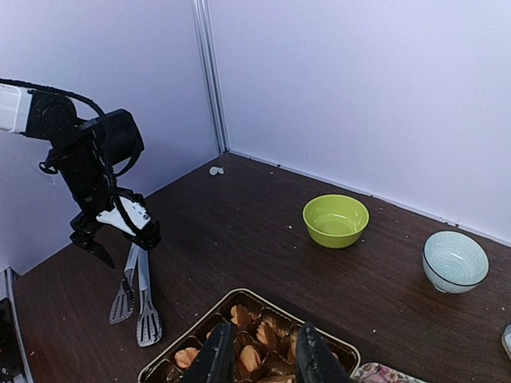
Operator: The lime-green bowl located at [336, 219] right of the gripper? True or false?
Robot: true
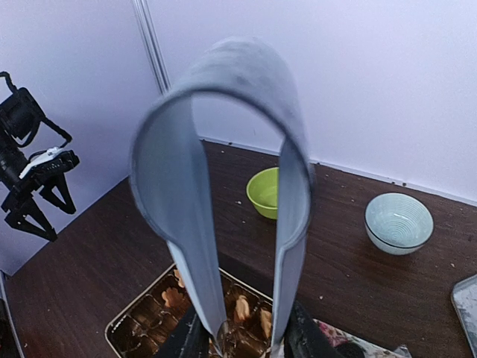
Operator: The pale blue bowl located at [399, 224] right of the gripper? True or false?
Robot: true
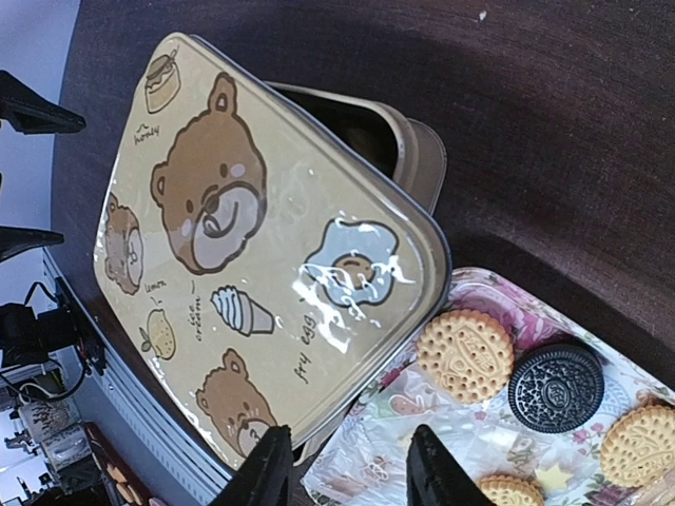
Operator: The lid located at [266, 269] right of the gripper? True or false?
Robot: false
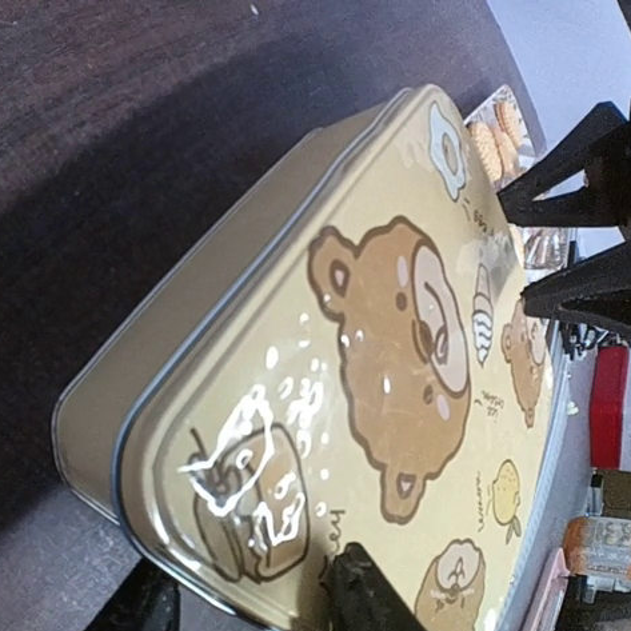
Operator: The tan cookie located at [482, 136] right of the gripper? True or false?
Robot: true
